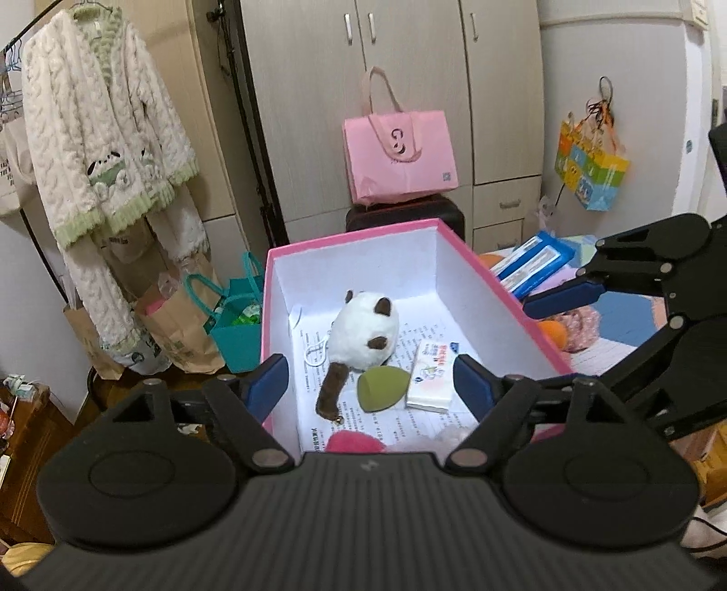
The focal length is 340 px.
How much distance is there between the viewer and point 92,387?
3.399 ft

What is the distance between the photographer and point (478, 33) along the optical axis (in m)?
0.886

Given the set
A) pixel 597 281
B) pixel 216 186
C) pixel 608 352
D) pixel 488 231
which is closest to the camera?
pixel 597 281

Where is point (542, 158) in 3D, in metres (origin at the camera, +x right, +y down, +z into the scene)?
(0.722, -0.502, 1.203)

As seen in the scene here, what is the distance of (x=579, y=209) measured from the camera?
3.529 feet

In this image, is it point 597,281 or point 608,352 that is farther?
point 608,352

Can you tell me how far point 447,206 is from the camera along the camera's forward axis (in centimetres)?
101.5

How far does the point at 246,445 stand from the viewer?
6.4 centimetres

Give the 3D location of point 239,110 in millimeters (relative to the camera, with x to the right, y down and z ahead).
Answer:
(-488, -647, 1113)

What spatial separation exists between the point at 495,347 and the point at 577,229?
109.1cm

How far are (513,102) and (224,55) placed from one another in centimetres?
110.8

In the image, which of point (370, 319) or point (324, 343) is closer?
point (370, 319)

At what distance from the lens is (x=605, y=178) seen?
2.606 ft

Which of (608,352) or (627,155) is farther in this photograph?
(627,155)

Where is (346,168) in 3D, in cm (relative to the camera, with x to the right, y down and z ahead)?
(-6.5, -35.3, 103.0)

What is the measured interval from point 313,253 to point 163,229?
2.961 feet

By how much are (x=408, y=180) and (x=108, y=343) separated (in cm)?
97.7

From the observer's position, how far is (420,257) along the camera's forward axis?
1.380 feet

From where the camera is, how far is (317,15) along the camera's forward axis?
2.556 ft

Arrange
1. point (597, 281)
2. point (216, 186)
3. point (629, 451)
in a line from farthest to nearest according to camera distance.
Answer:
point (216, 186) > point (597, 281) > point (629, 451)

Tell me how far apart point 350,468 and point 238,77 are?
133.7cm

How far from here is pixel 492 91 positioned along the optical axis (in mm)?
1012

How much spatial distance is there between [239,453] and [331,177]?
3.540 feet
